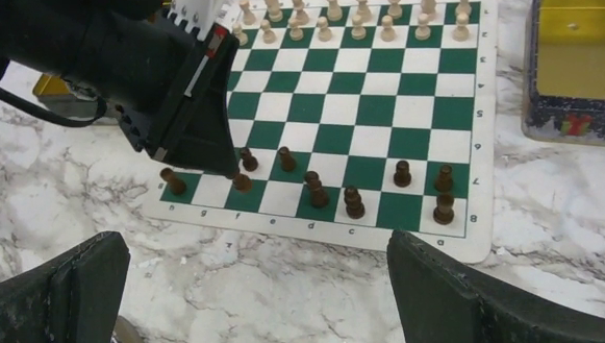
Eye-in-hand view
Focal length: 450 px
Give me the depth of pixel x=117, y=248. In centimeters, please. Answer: 13.5
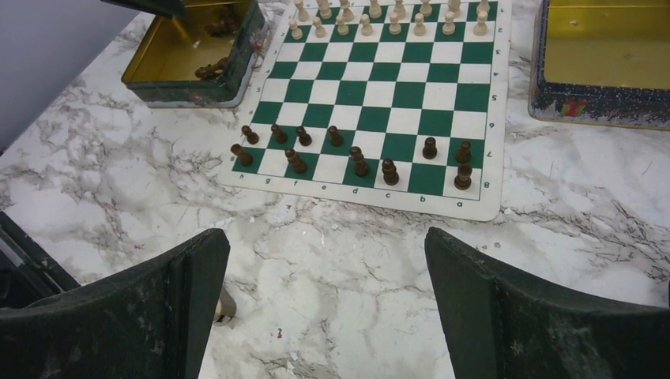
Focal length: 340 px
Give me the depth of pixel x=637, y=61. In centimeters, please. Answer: 37.6
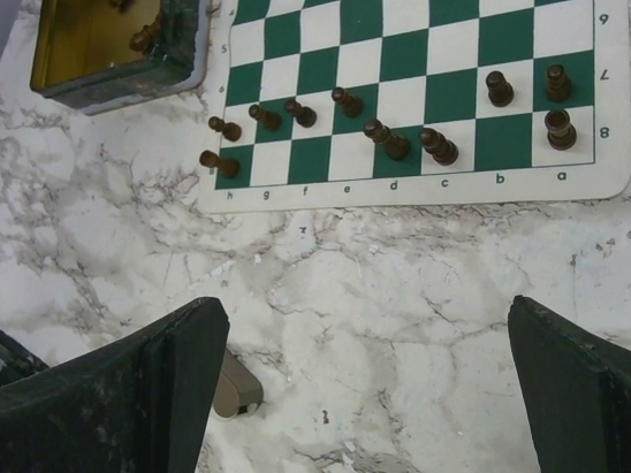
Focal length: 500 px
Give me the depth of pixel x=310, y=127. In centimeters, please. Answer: 39.7
